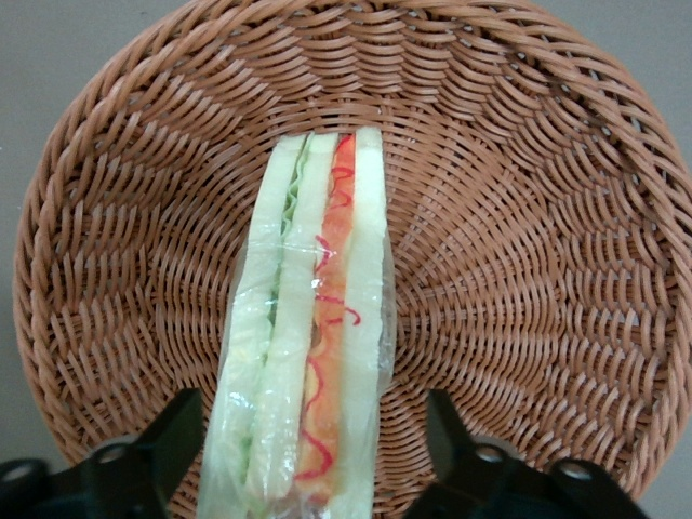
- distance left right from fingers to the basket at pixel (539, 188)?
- The sideways correction needed to align the end effector with the basket at pixel (539, 188) is 10.4cm right.
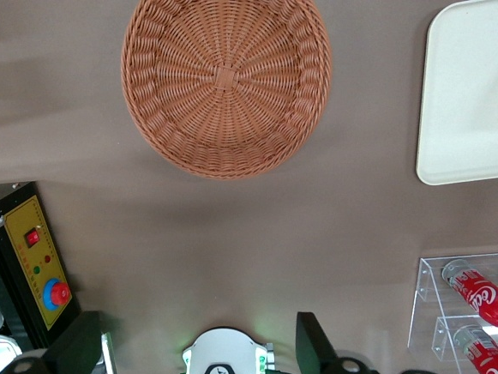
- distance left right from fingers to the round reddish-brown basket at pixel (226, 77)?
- The sideways correction needed to align the end effector with the round reddish-brown basket at pixel (226, 77) is 1.5cm right.
